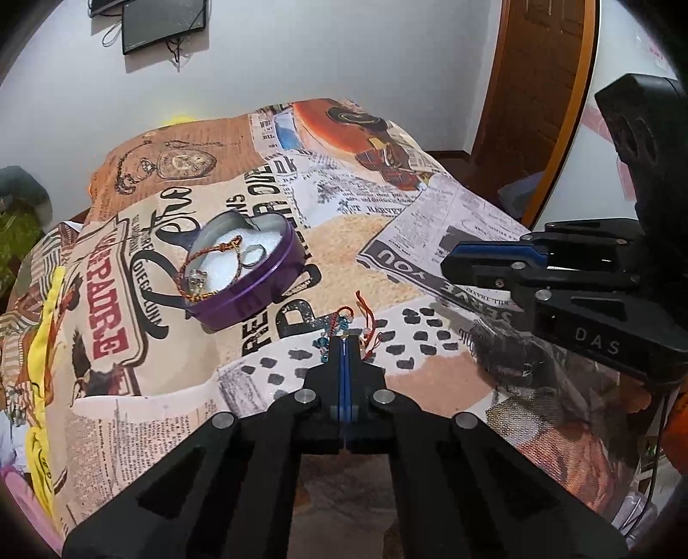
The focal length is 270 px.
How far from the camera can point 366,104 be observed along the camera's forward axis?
1.34 metres

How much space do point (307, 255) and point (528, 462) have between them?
0.648 ft

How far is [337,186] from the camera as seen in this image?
0.975ft

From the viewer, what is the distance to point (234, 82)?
0.94 meters

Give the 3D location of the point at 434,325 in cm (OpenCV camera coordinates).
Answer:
(6.0, 3.2, 16.7)

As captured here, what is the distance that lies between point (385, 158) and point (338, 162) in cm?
14.7

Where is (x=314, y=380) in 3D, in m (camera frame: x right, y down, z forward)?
(-0.011, 0.038, 0.092)

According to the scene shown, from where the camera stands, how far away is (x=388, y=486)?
0.300ft

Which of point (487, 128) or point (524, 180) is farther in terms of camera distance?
point (487, 128)

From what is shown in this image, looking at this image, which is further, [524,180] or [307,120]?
[524,180]

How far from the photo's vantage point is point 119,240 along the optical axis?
0.809 feet

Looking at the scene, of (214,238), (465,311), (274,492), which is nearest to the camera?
(274,492)

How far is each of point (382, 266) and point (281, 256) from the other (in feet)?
0.26

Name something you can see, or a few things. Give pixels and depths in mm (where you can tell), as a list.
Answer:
- ring [254, 254]
- purple heart-shaped tin [254, 285]: 172 mm
- gold-and-red cord bracelet [201, 262]
- wooden door [537, 86]

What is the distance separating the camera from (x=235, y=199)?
0.28 meters

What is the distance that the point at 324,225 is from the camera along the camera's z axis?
9.42 inches

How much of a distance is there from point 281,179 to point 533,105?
1886mm

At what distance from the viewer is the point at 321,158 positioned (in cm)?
42.3
